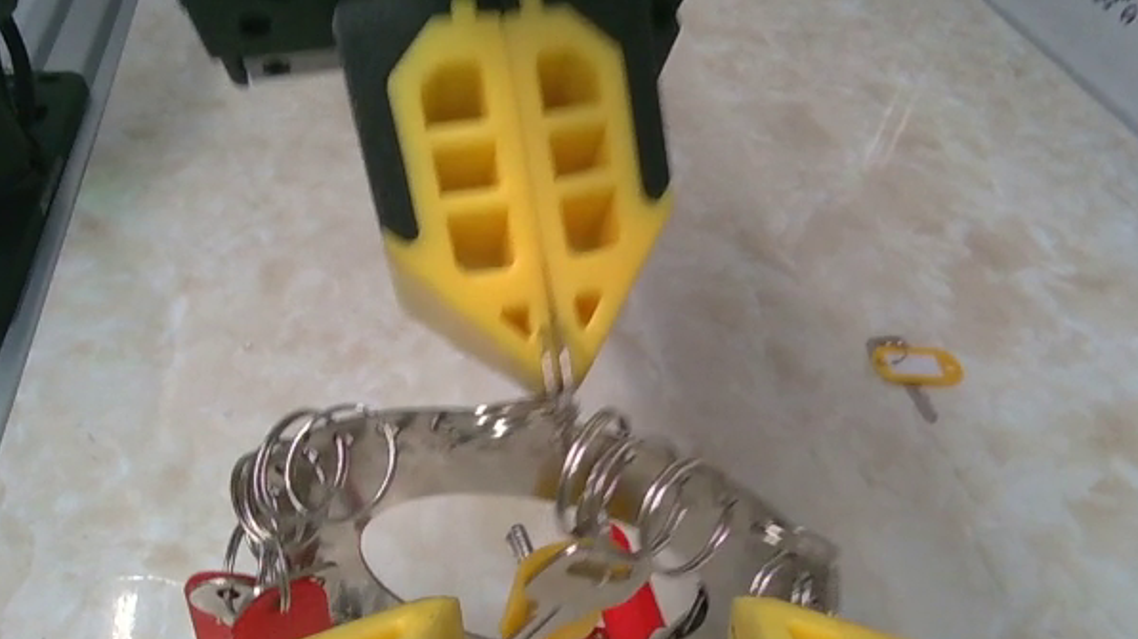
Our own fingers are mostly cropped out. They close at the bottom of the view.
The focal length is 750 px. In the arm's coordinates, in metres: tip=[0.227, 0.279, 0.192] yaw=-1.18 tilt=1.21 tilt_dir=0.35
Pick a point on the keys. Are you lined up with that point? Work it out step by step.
Keys: at (585, 582)
Spot straight below the gripper: below the image
Error right in the image ≈ 0.003 m
Error up in the image ≈ 0.025 m
Image right, in the arm's axes = (cos(yaw), sin(yaw)) = (cos(-1.18), sin(-1.18)) = (0.381, -0.925)
Image up, in the arm's axes = (-sin(yaw), cos(yaw)) = (0.925, 0.381)
Move = error right × image right + error up × image up = 0.003 × (0.381, -0.925) + 0.025 × (0.925, 0.381) = (0.024, 0.007) m
Target = tip + move = (0.227, 0.279) + (0.024, 0.007) = (0.251, 0.286) m
Distance to move = √(0.024² + 0.007²) = 0.025 m
Lined up (within 0.02 m)? 0.025 ≥ 0.02, so no
